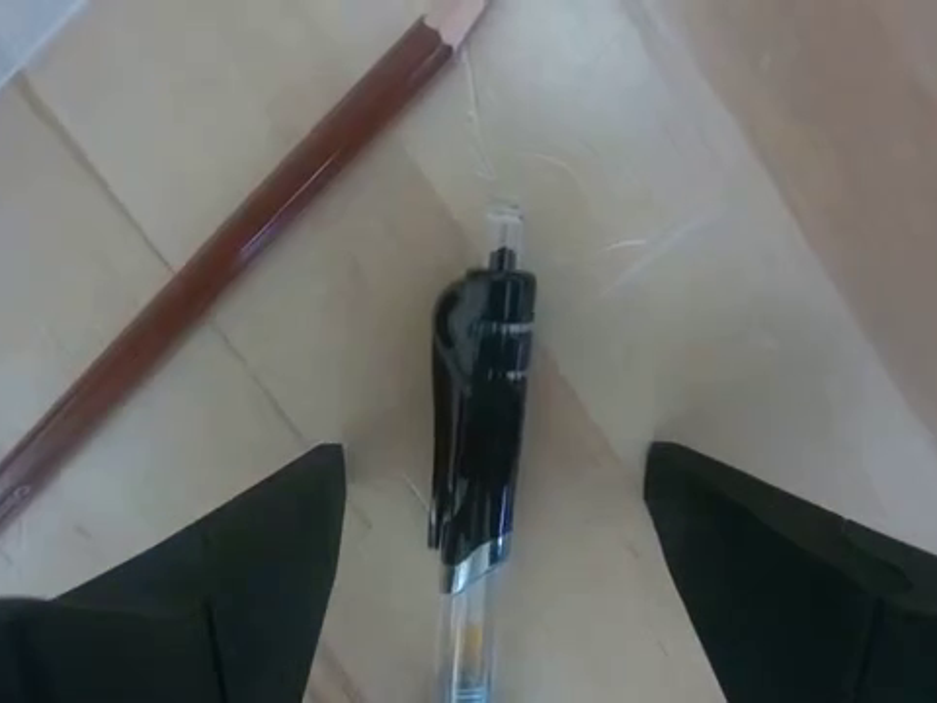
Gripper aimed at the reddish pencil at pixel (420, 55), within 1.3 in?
No.
